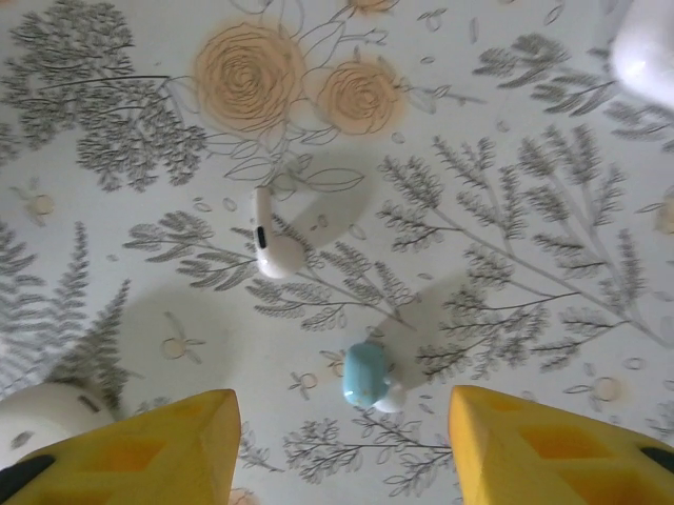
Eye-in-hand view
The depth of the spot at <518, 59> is 146 mm.
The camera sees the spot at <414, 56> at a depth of 147 mm.
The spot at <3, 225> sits 155 mm from the camera.
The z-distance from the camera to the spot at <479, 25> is 146 mm.
